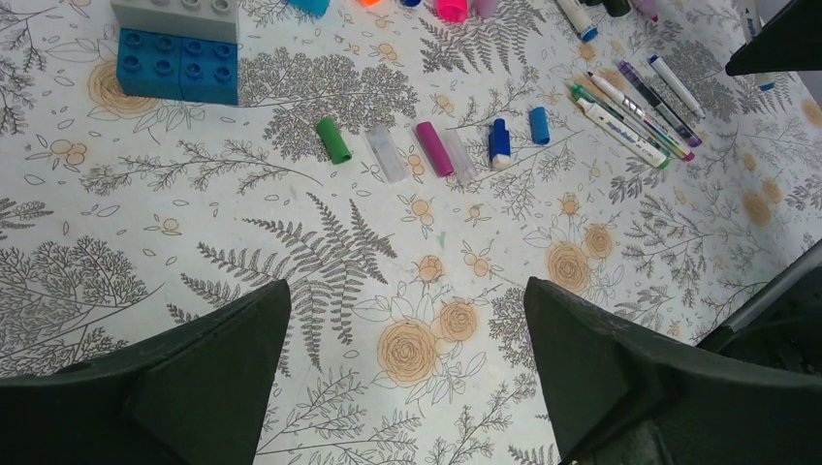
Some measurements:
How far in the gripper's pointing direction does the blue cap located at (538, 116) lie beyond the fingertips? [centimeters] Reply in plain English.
To be level with the blue cap located at (538, 116), the gripper must still advance 22.0 centimeters.
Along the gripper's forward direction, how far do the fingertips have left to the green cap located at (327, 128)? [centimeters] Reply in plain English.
In the gripper's forward direction, the gap from the tips to the green cap located at (327, 128) measures 15.5 centimeters.
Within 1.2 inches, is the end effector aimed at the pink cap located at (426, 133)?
no
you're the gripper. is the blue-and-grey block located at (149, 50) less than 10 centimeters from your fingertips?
no
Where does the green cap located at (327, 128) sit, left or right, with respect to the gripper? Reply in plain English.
Relative to the end effector, the green cap located at (327, 128) falls on the left.
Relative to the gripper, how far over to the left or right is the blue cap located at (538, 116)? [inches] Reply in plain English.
Taken left-right from the claw, the blue cap located at (538, 116) is located 4.2 inches right.
